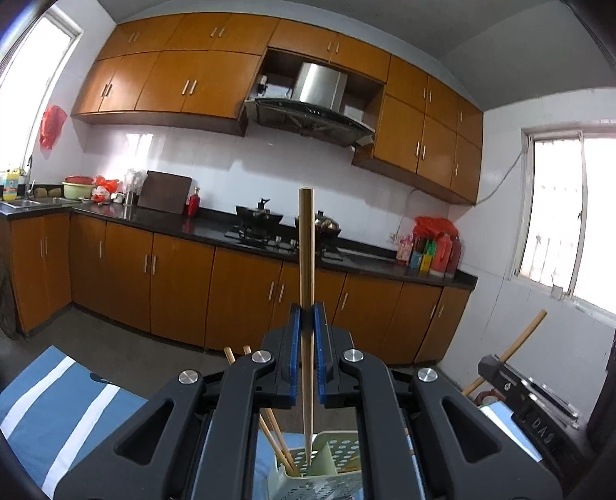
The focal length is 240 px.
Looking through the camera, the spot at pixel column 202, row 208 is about six feet away.
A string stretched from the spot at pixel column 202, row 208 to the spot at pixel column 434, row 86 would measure seven feet.
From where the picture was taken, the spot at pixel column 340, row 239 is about six feet away.
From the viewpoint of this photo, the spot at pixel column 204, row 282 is four feet away.
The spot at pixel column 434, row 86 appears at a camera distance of five feet.
